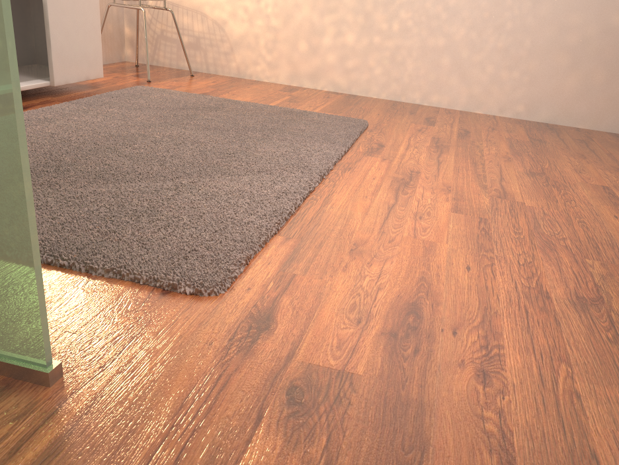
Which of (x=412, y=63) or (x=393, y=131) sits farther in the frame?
(x=412, y=63)

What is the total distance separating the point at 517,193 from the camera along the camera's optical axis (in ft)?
7.06

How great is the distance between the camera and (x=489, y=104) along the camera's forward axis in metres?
3.77

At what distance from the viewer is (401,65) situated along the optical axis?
3.82 m

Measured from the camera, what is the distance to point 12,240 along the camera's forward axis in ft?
2.63

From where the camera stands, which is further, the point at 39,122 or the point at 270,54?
the point at 270,54

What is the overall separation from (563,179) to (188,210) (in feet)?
5.28

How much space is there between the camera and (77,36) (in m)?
2.94

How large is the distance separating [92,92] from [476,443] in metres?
2.79

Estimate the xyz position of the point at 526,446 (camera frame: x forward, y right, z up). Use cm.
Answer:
(86, 33, -32)

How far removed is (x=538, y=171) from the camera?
2.50 metres

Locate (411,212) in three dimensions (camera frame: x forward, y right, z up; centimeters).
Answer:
(182, 32, 6)

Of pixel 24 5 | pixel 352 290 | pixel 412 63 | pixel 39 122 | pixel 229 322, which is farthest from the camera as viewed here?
pixel 412 63

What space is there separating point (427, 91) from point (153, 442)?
134 inches

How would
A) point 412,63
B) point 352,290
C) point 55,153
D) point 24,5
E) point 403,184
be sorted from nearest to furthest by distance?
point 352,290, point 55,153, point 403,184, point 24,5, point 412,63

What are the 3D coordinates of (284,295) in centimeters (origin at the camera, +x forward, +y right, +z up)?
(123, -5, -13)

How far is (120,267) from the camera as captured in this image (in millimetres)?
1229

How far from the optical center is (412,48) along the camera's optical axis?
12.4 ft

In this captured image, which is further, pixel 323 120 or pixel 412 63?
pixel 412 63

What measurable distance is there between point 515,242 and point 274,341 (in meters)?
0.91

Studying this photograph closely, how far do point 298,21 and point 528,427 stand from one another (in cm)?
343

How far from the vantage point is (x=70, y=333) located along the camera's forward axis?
1011 mm

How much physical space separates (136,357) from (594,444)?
2.45ft
